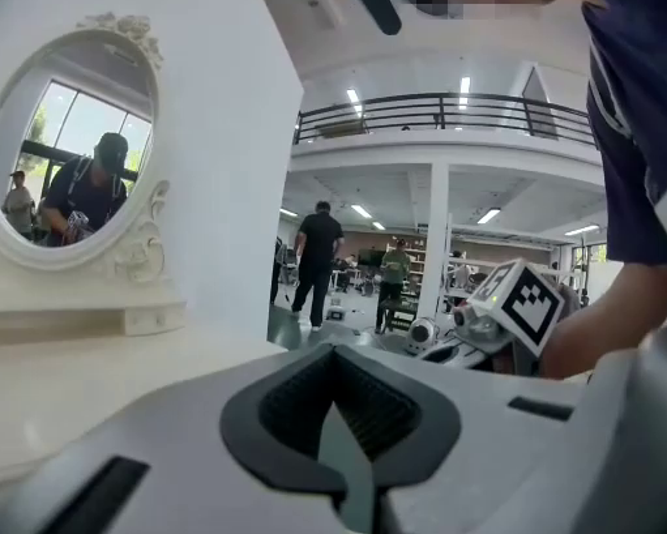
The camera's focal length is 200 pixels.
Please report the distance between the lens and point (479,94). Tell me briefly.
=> The distance between the lens and point (479,94) is 185.6 centimetres.
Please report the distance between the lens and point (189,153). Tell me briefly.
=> The distance between the lens and point (189,153) is 49.3 centimetres.
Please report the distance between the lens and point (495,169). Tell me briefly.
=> The distance between the lens and point (495,169) is 185.2 centimetres.
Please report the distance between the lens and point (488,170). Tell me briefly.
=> The distance between the lens and point (488,170) is 192.6 centimetres.
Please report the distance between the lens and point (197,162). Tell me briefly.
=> The distance between the lens and point (197,162) is 52.8 centimetres.
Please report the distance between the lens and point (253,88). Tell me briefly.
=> The distance between the lens and point (253,88) is 63.6 centimetres.
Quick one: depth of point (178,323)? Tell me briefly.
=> Seen from the camera, point (178,323) lies at a depth of 44.8 centimetres.
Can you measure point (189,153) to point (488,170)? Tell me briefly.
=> The 3D distance between point (189,153) and point (488,170) comes to 294.6 centimetres.
